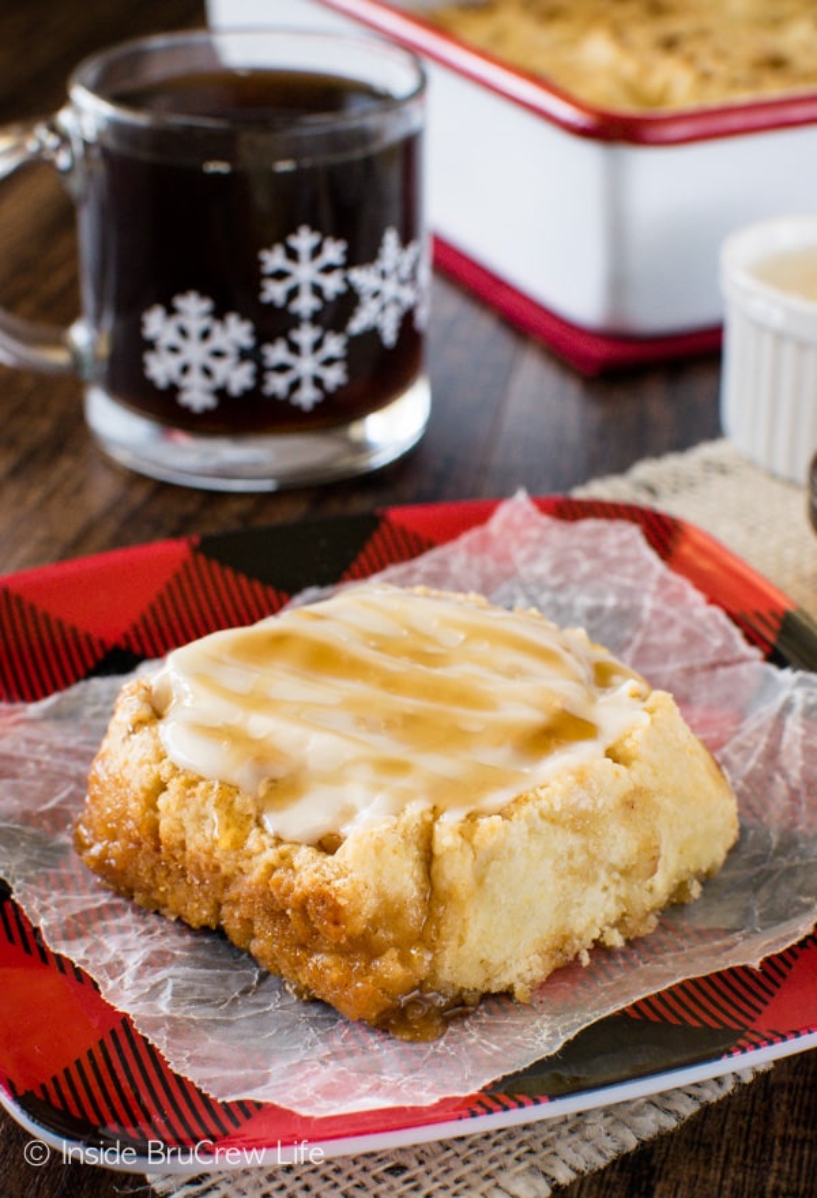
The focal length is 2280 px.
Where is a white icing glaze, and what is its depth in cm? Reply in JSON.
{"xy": [390, 707], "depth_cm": 38.5}
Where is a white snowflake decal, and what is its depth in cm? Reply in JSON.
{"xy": [198, 351], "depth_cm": 49.4}
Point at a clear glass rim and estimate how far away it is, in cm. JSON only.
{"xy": [245, 59], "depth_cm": 53.5}
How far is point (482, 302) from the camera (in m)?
0.622
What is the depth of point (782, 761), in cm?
41.4
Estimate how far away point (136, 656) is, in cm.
44.0
